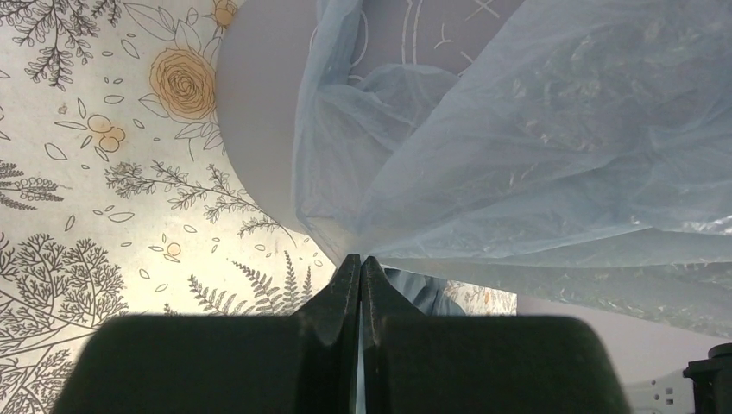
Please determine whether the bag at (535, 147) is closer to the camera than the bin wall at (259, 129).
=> Yes
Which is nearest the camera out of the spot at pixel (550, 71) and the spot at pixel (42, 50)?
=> The spot at pixel (550, 71)
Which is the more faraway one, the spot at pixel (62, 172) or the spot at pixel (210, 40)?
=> The spot at pixel (210, 40)
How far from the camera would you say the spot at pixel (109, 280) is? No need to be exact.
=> ~178 millimetres
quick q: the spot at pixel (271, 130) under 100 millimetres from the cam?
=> No
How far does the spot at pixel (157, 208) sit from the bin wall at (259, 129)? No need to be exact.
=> ~69 millimetres
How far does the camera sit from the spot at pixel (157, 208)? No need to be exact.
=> ~197 millimetres
